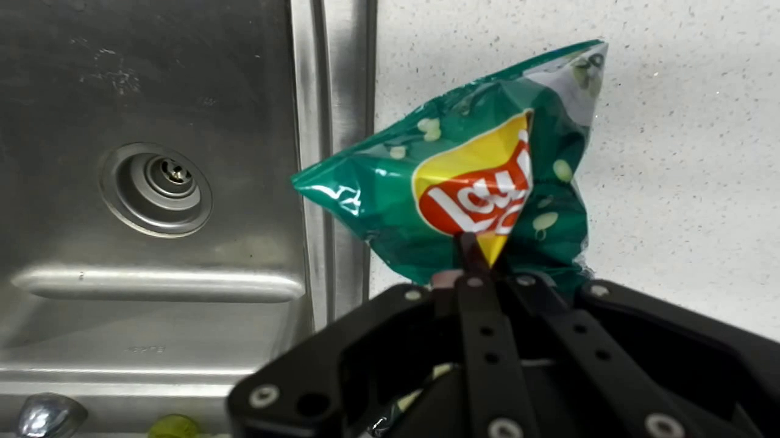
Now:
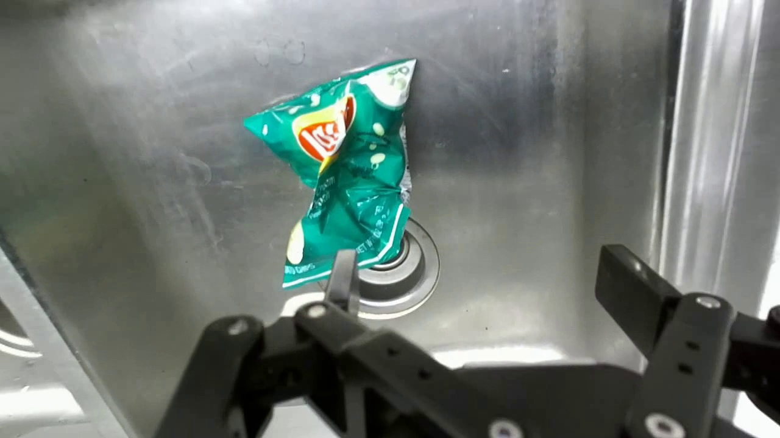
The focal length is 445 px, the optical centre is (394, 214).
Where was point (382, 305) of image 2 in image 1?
[164, 226]
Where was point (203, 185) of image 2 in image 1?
out of view
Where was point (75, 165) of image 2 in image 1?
out of view
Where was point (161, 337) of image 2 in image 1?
out of view
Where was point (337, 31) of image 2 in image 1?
out of view
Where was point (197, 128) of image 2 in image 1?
out of view
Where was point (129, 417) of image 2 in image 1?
out of view
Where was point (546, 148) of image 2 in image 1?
[291, 122]
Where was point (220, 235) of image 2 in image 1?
[8, 144]
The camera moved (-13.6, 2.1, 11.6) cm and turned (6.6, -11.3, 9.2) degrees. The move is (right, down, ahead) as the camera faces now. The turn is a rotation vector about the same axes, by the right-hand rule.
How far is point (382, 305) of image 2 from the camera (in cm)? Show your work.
In image 1: (164, 226)
Lens distortion: small
Corrected for the turn = (164, 226) rotated by (-6.6, 11.3, -9.2) degrees = (272, 303)
Disparity in x = 272 - 382 = -110 px
Pixels from centre = 272 - 394 = -122 px
Depth = (focal length * move right - pixels from centre * move ahead) / disparity = (445 * (-13.6) - (-122) * 11.6) / (-110) = (-6052 - (-1415.2)) / (-110) = -4636.8 / (-110) = 42.2 cm
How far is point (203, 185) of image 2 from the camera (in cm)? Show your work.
In image 1: out of view, so can't triangulate
Depth by eye: about 36.5 cm
